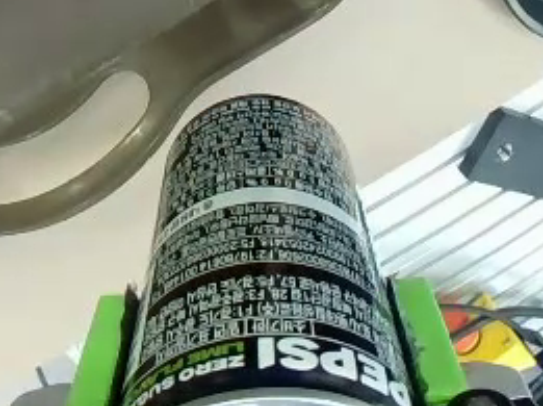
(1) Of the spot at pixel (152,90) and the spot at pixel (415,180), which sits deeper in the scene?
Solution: The spot at pixel (415,180)
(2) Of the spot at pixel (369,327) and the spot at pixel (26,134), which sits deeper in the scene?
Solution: The spot at pixel (26,134)
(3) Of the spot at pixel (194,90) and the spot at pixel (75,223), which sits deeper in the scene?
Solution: The spot at pixel (75,223)
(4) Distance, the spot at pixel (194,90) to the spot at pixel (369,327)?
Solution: About 18.3 cm
